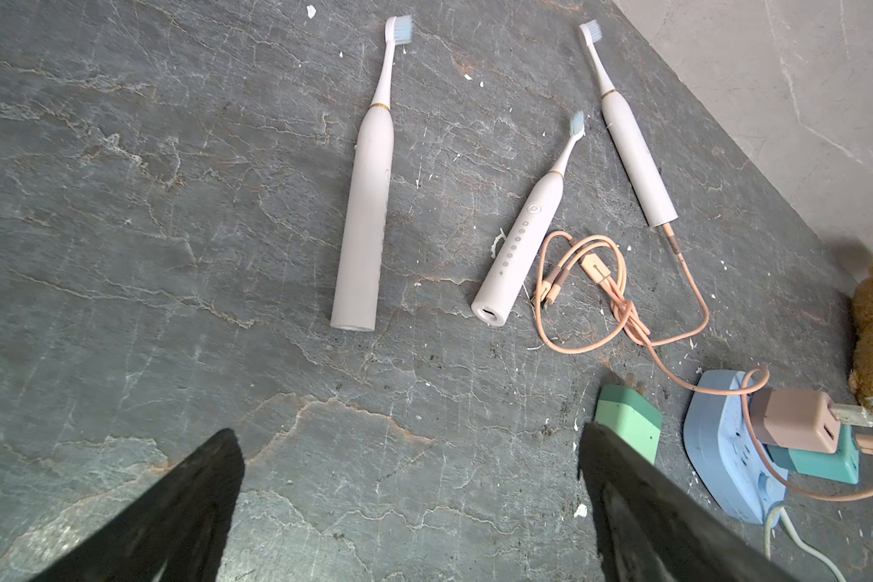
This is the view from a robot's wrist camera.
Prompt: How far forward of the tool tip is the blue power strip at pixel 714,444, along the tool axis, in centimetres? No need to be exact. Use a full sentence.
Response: The along-axis distance from the fingertips to the blue power strip at pixel 714,444 works out to 13 cm.

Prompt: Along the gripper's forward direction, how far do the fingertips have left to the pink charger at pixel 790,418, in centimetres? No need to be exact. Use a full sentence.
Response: The axial distance from the jaws to the pink charger at pixel 790,418 is 13 cm.

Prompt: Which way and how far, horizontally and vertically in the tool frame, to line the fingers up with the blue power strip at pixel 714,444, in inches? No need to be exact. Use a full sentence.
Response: Move the gripper 10 in to the right and 7 in down.

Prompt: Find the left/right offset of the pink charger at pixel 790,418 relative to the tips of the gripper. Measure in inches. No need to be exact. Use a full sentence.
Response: Seen from the wrist camera, the pink charger at pixel 790,418 is offset from the fingertips by 12 in to the right.

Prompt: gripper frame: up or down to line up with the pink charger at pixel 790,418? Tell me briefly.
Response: Move down.

